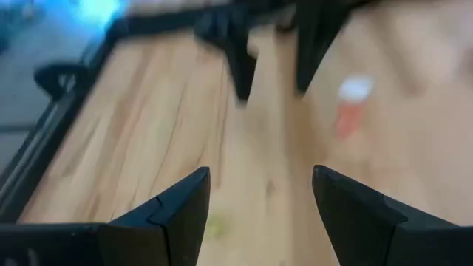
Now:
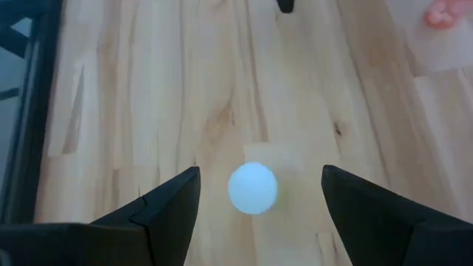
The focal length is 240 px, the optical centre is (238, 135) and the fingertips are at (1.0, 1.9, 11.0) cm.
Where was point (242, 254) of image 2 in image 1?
out of view
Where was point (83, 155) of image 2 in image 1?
[78, 179]
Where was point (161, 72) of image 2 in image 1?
[157, 130]
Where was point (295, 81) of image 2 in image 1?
[247, 152]
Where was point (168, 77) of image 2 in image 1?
[161, 133]
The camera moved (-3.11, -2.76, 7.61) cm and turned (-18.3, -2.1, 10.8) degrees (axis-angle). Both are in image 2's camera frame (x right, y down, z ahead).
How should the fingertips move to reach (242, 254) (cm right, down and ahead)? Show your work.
Same point in image 1: out of view, so can't triangulate
Depth: about 17.6 cm
Right of the camera = (x - centre x) * depth / focal length = (242 - 238) * 17.6 / 240 = 0.3 cm
Down from the camera = (y - centre y) * depth / focal length = (254 - 135) * 17.6 / 240 = 8.7 cm
Offset = (right, down, depth) - fingertips = (0.3, 8.7, 17.6) - (1.0, 1.9, 11.0) = (-0.7, 6.8, 6.6) cm
Between the fingers? no
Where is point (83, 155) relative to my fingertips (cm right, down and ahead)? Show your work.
Same point in image 1: (78, 179)
Lens distortion: small
With the camera's turn undone = (78, 179) rotated by (18.3, 2.1, -10.8) degrees = (98, 129)
Shift in y = 129 - 155 = -26 px
Pixels from centre = 129 - 135 = -6 px
Depth = (focal length * move down - pixels from centre * move ahead) / shift = (240 * (-2.76) - (-6) * 7.61) / (-26) = (-662.4 - (-45.66)) / (-26) = -616.74 / (-26) = 23.7 cm
Right of the camera: about -15.5 cm
Down from the camera: about 2.0 cm
Offset = (right, down, depth) - fingertips = (-15.5, 2.0, 23.7) - (1.0, 1.9, 11.0) = (-16.5, 0.1, 12.7) cm
Between the fingers? no
